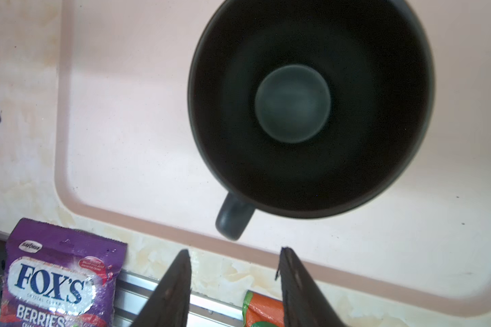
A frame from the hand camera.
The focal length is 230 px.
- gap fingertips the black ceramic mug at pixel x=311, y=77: 12.7 centimetres
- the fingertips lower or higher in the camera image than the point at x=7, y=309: higher
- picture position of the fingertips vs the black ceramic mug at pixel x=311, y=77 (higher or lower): lower
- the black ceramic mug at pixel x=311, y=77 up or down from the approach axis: up
